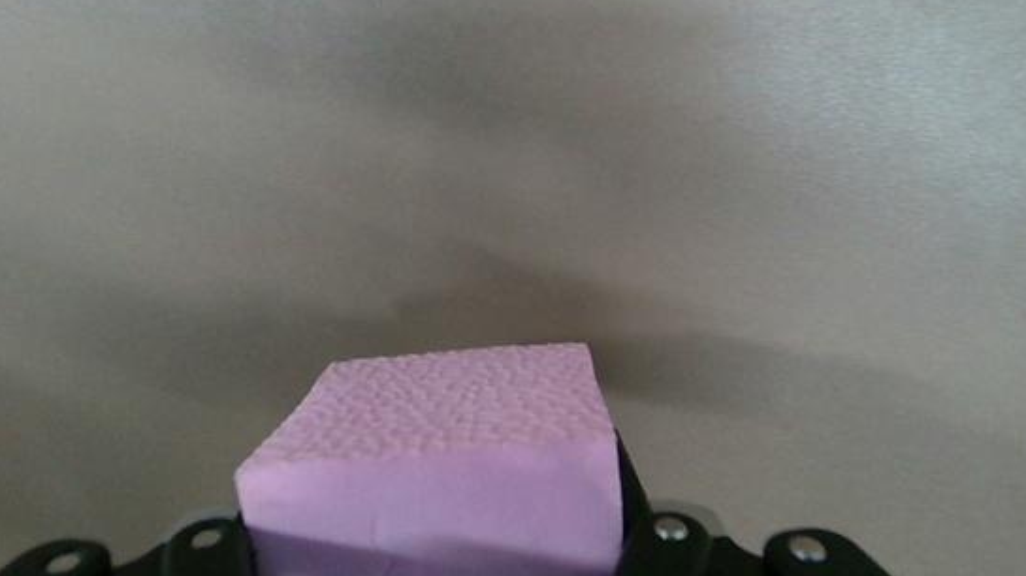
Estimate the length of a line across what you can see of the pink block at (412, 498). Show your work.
Actual span ≈ 6.0 cm
Edges: (241, 506), (619, 489)
Span in the image = √((619 − 241)² + (506 − 489)²) = 378 px
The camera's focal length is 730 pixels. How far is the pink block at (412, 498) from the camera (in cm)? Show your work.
Depth = focal length × actual span ÷ span in the image = 730 × 6.0 ÷ 378 = 11.6 cm
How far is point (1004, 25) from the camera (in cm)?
16.9
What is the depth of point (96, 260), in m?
0.24
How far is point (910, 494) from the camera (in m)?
0.19
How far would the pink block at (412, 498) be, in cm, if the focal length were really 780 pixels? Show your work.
Depth = focal length × actual span ÷ span in the image = 780 × 6.0 ÷ 378 = 12.4 cm
